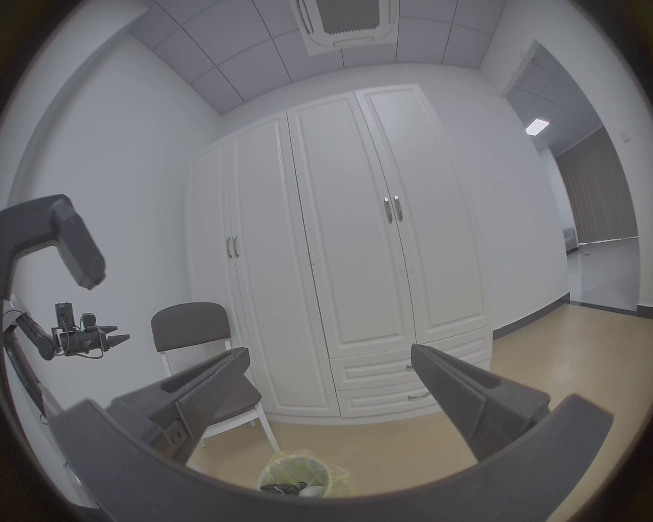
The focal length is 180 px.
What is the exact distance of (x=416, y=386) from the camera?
67.2 centimetres

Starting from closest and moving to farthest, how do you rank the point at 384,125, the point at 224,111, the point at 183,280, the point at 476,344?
the point at 476,344
the point at 384,125
the point at 183,280
the point at 224,111

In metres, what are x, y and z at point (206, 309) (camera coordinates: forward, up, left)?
(0.770, -0.239, 0.611)

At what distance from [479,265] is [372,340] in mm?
595

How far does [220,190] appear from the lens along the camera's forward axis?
0.881 m

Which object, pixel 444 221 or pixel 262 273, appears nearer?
pixel 444 221

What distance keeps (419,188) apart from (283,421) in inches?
56.55

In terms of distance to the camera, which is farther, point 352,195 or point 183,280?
point 183,280

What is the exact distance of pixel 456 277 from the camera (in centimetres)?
66.0

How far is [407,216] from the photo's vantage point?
2.305 feet

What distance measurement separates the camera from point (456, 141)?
3.347 feet

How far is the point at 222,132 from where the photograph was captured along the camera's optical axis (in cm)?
159.0

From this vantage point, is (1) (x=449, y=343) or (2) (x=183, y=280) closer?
(1) (x=449, y=343)

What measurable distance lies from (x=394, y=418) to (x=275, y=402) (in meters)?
0.648

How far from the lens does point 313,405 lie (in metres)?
0.765

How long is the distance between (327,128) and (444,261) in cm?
85.1

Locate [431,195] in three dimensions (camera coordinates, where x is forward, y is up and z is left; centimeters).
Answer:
(68.3, 29.1, -46.1)

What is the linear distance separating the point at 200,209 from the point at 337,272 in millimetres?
904

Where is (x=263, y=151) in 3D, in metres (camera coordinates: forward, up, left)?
(0.832, 0.599, 0.343)

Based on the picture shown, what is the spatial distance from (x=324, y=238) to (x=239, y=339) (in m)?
0.696

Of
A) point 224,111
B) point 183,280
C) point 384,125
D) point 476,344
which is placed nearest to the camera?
point 476,344

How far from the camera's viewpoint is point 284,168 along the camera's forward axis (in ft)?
2.645

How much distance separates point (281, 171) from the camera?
80.9 centimetres
